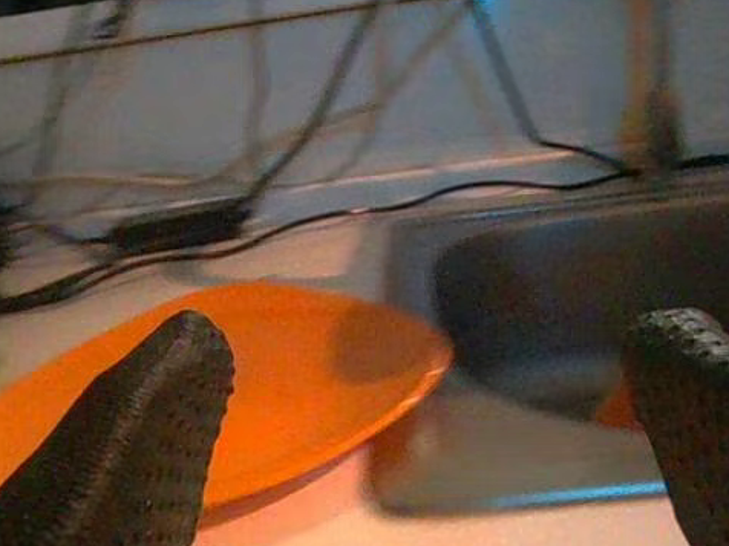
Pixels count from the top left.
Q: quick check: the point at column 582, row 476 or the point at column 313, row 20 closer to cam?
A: the point at column 582, row 476
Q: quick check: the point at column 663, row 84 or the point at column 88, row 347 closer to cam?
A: the point at column 88, row 347
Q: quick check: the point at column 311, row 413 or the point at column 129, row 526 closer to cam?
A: the point at column 129, row 526
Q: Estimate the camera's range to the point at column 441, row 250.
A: 53.4 cm
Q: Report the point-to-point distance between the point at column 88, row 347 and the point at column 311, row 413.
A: 18.0 cm
